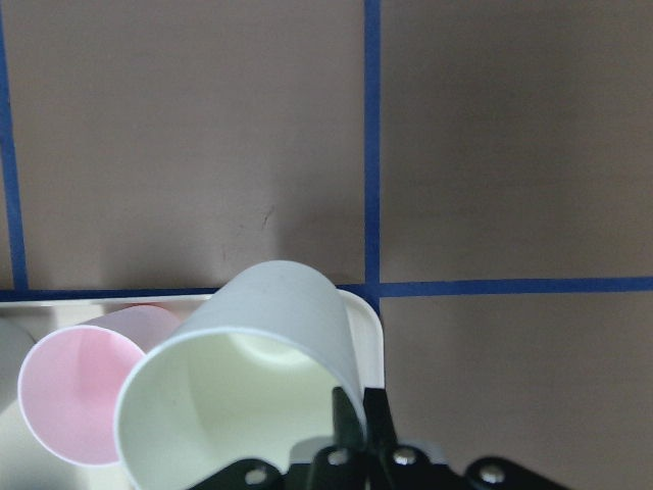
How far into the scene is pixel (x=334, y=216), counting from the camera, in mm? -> 313 mm
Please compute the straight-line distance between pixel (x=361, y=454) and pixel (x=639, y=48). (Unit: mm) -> 314 mm
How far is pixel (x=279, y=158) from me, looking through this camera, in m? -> 0.309 m
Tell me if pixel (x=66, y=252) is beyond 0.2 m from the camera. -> Yes
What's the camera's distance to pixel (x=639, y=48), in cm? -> 29.7 cm
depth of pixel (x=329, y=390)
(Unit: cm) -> 20.8 cm
